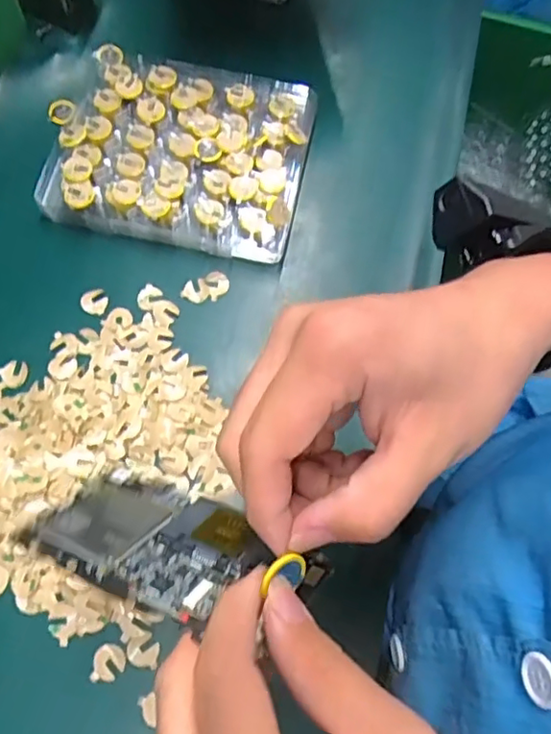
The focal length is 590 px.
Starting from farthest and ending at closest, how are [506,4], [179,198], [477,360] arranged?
[506,4] > [179,198] > [477,360]

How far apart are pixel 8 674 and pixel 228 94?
403 mm

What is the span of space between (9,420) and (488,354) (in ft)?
0.951

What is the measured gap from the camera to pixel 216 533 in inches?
10.01

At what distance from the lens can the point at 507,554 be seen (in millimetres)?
284

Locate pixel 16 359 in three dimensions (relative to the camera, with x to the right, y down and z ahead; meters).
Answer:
(-0.169, -0.005, 0.386)

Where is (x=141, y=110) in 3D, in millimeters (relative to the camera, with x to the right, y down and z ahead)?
(-97, -186, 431)

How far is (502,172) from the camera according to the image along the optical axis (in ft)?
2.517

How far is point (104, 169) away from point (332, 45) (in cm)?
23.9

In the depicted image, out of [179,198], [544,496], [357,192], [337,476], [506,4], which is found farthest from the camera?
[506,4]

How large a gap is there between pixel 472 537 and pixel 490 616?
4.3 centimetres

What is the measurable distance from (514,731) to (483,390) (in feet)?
0.471

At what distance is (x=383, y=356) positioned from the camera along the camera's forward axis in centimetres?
19.9

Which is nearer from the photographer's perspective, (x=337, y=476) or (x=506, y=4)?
(x=337, y=476)

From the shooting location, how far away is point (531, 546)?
0.896 feet

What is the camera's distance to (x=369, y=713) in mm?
182

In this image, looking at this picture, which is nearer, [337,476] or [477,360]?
[477,360]

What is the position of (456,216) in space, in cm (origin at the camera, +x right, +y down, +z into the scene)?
(8.7, -7.2, 28.6)

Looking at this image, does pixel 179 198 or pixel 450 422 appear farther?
pixel 179 198

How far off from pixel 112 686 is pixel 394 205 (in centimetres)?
37.8

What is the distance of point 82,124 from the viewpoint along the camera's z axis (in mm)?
422

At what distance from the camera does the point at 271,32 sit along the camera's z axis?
52.1 cm

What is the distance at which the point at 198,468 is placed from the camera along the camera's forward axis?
36.4 centimetres
